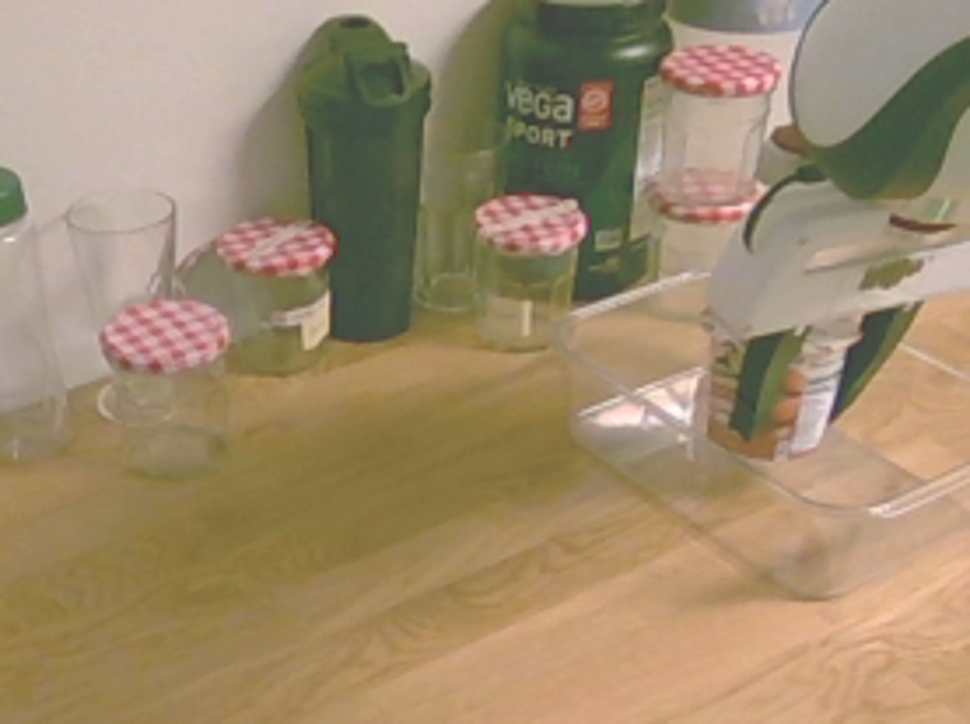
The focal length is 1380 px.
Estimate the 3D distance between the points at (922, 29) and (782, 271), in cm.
19.1
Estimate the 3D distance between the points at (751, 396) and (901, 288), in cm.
10.0
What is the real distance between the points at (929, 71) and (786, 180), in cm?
15.9
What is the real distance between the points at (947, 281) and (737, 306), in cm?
14.7
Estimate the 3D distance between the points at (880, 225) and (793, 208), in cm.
5.7
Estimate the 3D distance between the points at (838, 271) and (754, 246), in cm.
5.7
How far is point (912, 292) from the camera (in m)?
0.765
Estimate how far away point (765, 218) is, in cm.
69.3
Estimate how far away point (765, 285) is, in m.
0.708
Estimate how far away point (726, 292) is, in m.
0.723
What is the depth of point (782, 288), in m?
0.716
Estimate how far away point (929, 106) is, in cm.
52.7
